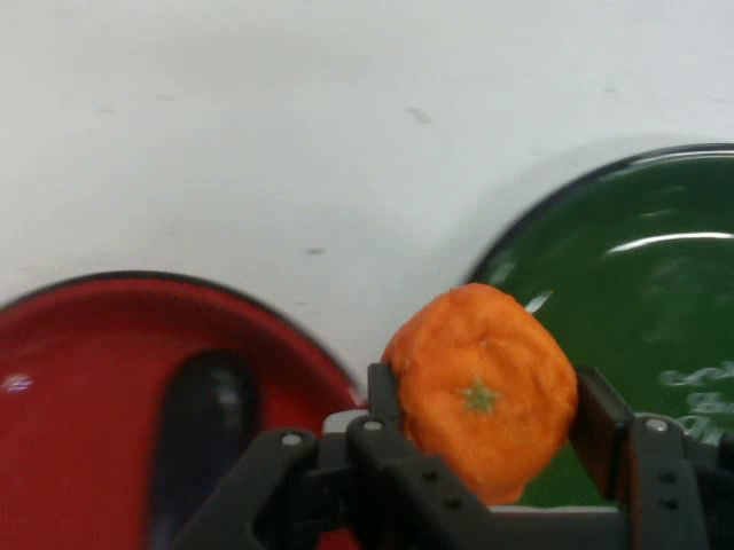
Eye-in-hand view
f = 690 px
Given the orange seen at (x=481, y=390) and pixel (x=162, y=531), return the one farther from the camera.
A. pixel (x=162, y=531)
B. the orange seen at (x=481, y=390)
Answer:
A.
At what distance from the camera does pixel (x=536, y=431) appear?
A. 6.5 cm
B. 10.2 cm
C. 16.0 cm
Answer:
C.
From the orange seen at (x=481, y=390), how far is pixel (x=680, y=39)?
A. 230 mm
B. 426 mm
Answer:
A.
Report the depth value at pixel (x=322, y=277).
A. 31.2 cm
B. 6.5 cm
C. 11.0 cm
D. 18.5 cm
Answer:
A.
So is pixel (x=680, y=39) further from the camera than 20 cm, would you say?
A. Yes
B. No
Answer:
A.
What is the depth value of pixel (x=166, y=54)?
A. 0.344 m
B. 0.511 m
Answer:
A.
